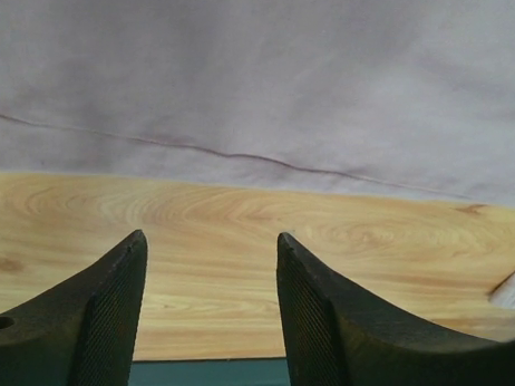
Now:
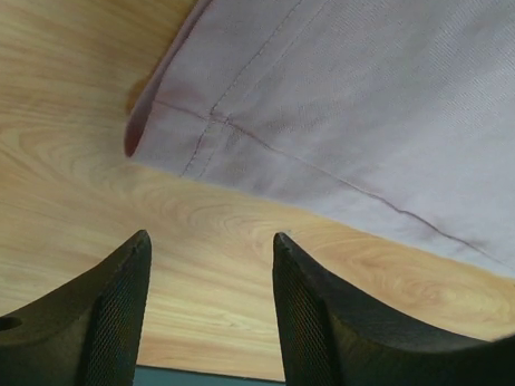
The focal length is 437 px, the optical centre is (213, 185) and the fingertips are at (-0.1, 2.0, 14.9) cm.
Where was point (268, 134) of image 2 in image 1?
[19, 111]
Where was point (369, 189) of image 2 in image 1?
[172, 140]
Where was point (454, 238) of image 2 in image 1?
[320, 171]
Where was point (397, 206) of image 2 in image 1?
[222, 152]
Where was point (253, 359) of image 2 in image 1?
[223, 339]
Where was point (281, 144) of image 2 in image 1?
[40, 118]
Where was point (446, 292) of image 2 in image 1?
[378, 232]
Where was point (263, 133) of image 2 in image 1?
[14, 111]
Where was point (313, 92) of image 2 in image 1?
[35, 60]
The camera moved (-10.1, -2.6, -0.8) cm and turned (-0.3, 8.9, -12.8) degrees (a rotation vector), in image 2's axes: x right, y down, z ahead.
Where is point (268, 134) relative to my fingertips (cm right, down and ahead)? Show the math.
Match in image 1: (19, 111)
Lens distortion: small
Corrected for the turn = (19, 111) rotated by (0.3, -8.9, 12.8) degrees = (-44, 50)
Shift in x = -44 − 268 = -312 px
Pixels from centre = -44 − 213 = -257 px
Depth = (focal length × move right − pixels from centre × move ahead) ÷ shift = (437 × (-10.1) − (-257) × (-0.8)) ÷ (-312) = (-4413.7 − 205.6) ÷ (-312) = -4619.3 ÷ (-312) = 14.8 cm
Right of the camera = (x − centre x) × depth ÷ focal length = (268 − 213) × 14.8 ÷ 437 = 1.9 cm
Down from the camera = (y − centre y) × depth ÷ focal length = (134 − 185) × 14.8 ÷ 437 = -1.7 cm
Offset = (right, down, depth) − fingertips = (1.9, -1.7, 14.8) − (-0.1, 2.0, 14.9) = (2.0, -3.7, -0.1) cm
Is that point where the fingertips would close? no
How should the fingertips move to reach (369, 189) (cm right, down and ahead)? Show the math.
Match in image 1: (172, 140)
Lens distortion: small
Corrected for the turn = (172, 140) rotated by (0.3, -8.9, 12.8) degrees = (114, 121)
Shift in x = 114 − 369 = -255 px
Pixels from centre = 114 − 213 = -99 px
Depth = (focal length × move right − pixels from centre × move ahead) ÷ shift = (437 × (-10.1) − (-99) × (-0.8)) ÷ (-255) = (-4413.7 − 79.2) ÷ (-255) = -4492.9 ÷ (-255) = 17.6 cm
Right of the camera = (x − centre x) × depth ÷ focal length = (369 − 213) × 17.6 ÷ 437 = 6.3 cm
Down from the camera = (y − centre y) × depth ÷ focal length = (189 − 185) × 17.6 ÷ 437 = 0.2 cm
Offset = (right, down, depth) − fingertips = (6.3, 0.2, 17.6) − (-0.1, 2.0, 14.9) = (6.4, -1.8, 2.7) cm
Is that point where the fingertips would close? no
